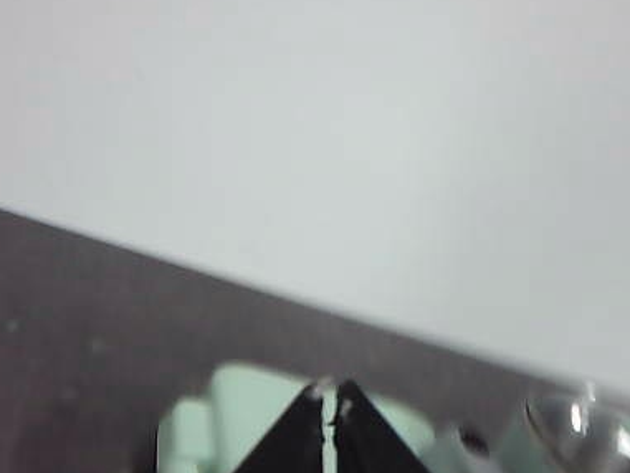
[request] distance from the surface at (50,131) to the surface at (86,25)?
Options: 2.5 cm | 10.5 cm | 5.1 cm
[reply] 10.5 cm
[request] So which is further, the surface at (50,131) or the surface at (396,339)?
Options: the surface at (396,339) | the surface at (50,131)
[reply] the surface at (396,339)
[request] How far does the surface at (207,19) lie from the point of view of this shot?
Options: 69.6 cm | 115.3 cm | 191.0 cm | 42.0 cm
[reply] 69.6 cm
